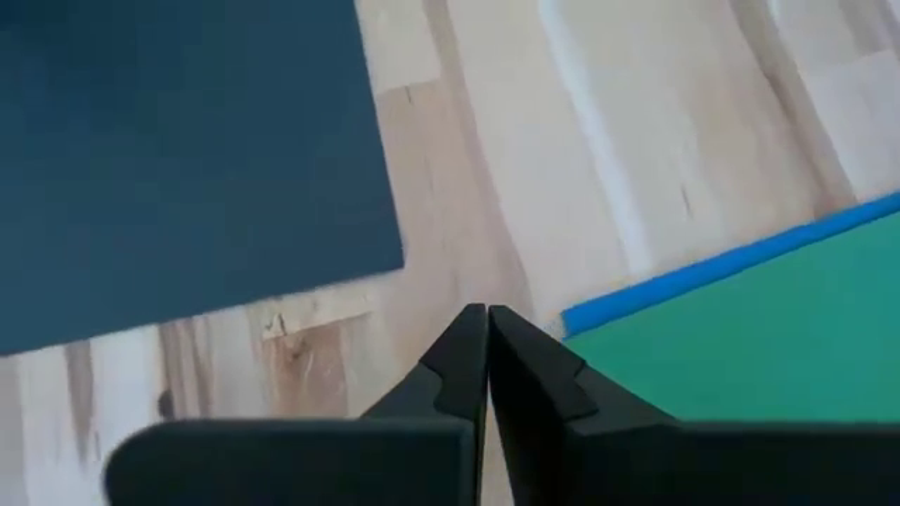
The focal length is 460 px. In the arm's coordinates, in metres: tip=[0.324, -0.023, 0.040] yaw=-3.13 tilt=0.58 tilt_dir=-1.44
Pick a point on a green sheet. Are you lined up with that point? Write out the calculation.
Green sheet: pixel (769, 346)
Going straight down, the gripper lands at: (491, 339)
Offset right in the picture ≈ 0.095 m
Offset up in the picture ≈ -0.003 m
Picture right, in the arm's axes = (cos(yaw), sin(yaw)) = (cos(-3.13), sin(-3.13)) = (-1.000, -0.012)
Picture up, in the arm's axes = (-sin(yaw), cos(yaw)) = (0.012, -1.000)
Move = offset right × picture right + offset up × picture up = 0.095 × (-1.000, -0.012) + (-0.003) × (0.012, -1.000) = (-0.095, 0.002) m
New position = tip + move = (0.324, -0.023) + (-0.095, 0.002) = (0.229, -0.021) m
Distance to move = √((-0.095)² + 0.002²) = 0.095 m
Lined up (within 0.02 m)? 0.095 ≥ 0.02, so no
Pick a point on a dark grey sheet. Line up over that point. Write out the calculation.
Dark grey sheet: pixel (194, 190)
Going straight down, the gripper lands at: (491, 339)
Offset right in the picture ≈ -0.111 m
Offset up in the picture ≈ 0.055 m
Picture right, in the arm's axes = (cos(yaw), sin(yaw)) = (cos(-3.13), sin(-3.13)) = (-1.000, -0.012)
Picture up, in the arm's axes = (-sin(yaw), cos(yaw)) = (0.012, -1.000)
Move = offset right × picture right + offset up × picture up = -0.111 × (-1.000, -0.012) + 0.055 × (0.012, -1.000) = (0.112, -0.054) m
New position = tip + move = (0.324, -0.023) + (0.112, -0.054) = (0.436, -0.077) m
Distance to move = √(0.112² + (-0.054)²) = 0.124 m
Already lined up (within 0.02 m)? 0.124 ≥ 0.02, so no
